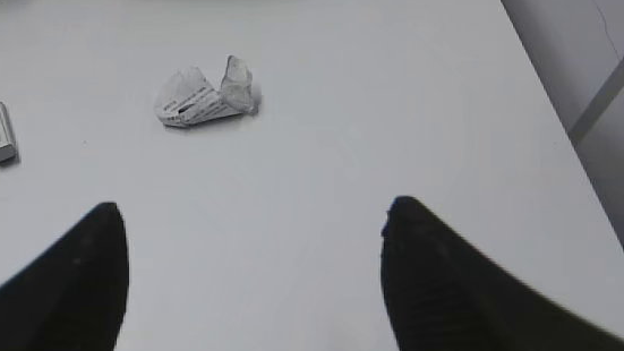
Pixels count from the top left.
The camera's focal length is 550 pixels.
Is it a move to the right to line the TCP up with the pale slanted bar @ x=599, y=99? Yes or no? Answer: yes
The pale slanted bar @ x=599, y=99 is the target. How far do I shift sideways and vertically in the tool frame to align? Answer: Shift 10.8 inches right and 3.5 inches down.
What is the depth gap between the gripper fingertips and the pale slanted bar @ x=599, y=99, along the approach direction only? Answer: Roughly 12.0 inches ahead of the tips.
